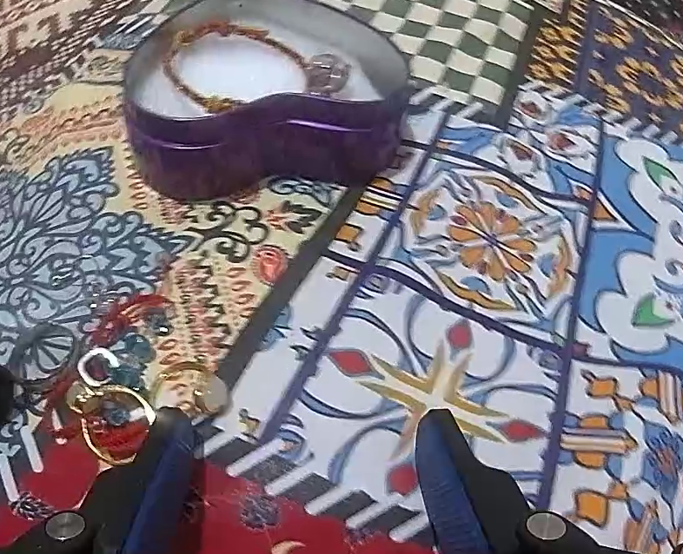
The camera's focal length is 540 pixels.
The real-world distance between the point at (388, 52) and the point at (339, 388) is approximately 4.9 inches.
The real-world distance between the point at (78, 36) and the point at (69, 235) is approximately 6.5 inches.
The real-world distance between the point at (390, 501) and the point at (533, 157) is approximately 5.9 inches.
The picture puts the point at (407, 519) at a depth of 4.2 inches.
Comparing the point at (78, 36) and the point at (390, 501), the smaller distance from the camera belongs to the point at (390, 501).
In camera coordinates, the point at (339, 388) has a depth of 5.3 inches.
